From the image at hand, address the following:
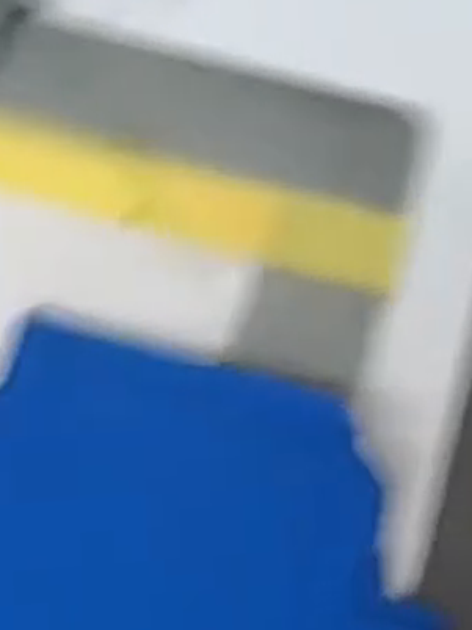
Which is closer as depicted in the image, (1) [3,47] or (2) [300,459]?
(2) [300,459]

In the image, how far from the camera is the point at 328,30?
1.277ft

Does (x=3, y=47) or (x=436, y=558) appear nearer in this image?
(x=436, y=558)

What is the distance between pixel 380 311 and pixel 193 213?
0.07 meters

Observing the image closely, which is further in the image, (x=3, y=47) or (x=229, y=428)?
(x=3, y=47)

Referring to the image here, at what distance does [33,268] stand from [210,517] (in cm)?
9.5

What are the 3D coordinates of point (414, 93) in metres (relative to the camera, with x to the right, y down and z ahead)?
(0.057, -0.071, 0.379)

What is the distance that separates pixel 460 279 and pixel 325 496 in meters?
0.08

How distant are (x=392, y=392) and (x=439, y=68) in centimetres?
10.6

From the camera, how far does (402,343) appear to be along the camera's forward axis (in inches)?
14.08

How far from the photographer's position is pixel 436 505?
34.5 cm

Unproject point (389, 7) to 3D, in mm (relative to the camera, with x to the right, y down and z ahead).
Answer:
(50, -100, 388)

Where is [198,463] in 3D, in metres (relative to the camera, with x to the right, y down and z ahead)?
(-0.011, 0.043, 0.351)

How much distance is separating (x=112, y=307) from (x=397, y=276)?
0.09 m

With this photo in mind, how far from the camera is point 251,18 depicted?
39.2cm

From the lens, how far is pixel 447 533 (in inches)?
13.49

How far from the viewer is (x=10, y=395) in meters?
0.36

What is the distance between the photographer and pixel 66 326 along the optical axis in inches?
14.44

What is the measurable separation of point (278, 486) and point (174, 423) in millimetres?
35

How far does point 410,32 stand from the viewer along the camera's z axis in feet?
1.26

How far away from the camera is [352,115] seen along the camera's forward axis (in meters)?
0.38
